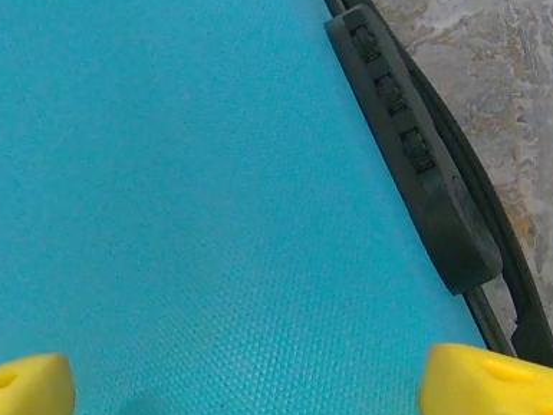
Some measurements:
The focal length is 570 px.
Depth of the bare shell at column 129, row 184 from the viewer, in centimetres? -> About 12.2 centimetres
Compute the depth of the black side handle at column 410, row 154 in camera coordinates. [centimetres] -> About 12.3 centimetres
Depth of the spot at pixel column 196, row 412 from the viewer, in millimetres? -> About 106 millimetres
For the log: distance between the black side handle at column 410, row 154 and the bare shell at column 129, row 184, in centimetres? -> About 6.1 centimetres
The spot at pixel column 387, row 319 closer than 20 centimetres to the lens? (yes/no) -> Yes
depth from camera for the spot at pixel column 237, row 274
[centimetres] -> About 11.0 centimetres
